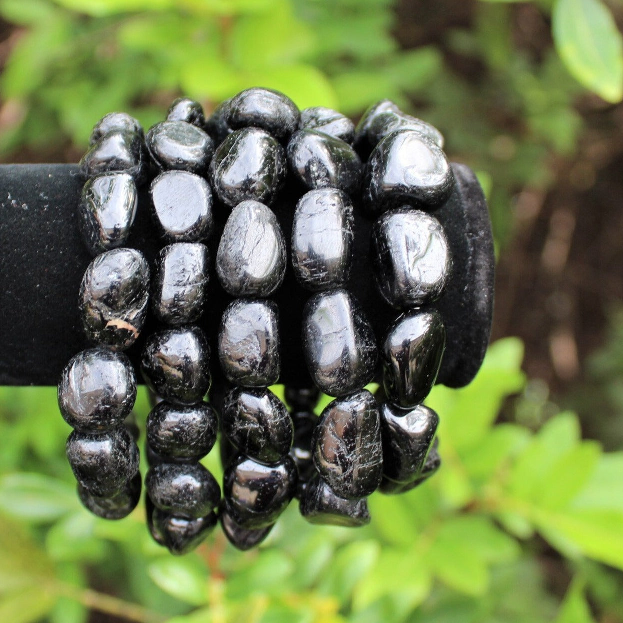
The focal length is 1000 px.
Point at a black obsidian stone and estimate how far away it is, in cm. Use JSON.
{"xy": [337, 342], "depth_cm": 16.8}
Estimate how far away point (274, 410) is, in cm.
17.5
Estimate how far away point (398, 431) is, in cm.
17.6
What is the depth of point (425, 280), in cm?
17.0
